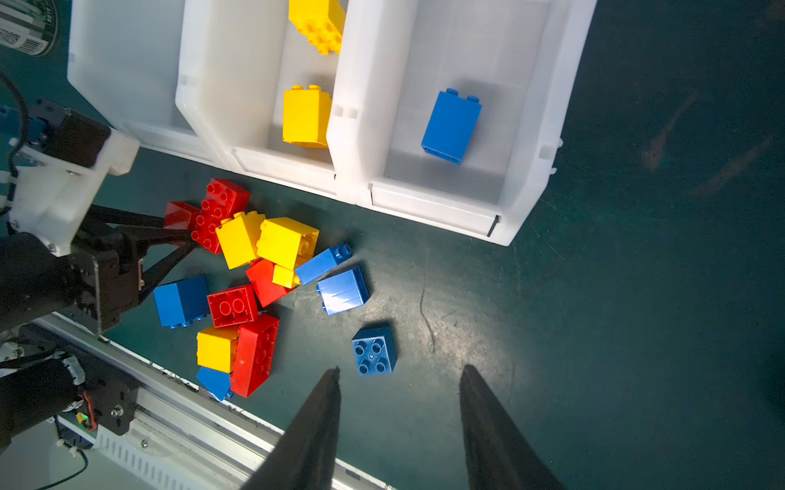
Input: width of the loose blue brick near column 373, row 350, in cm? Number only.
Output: 3.6
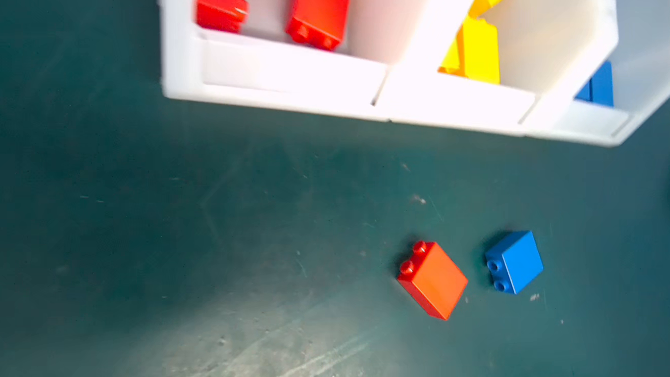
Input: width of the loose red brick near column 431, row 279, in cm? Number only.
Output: 4.3
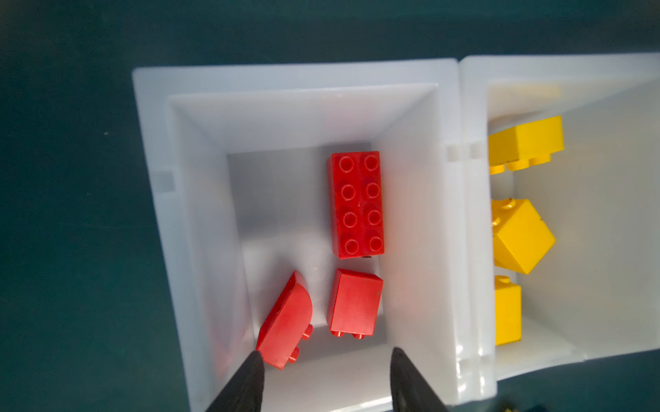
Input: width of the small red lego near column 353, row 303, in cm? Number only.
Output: 3.4
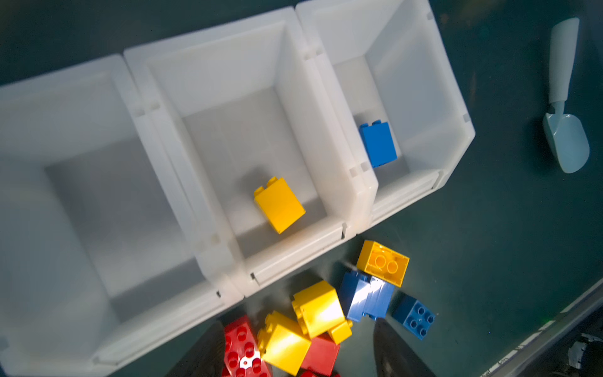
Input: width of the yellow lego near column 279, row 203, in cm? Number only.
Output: 3.2
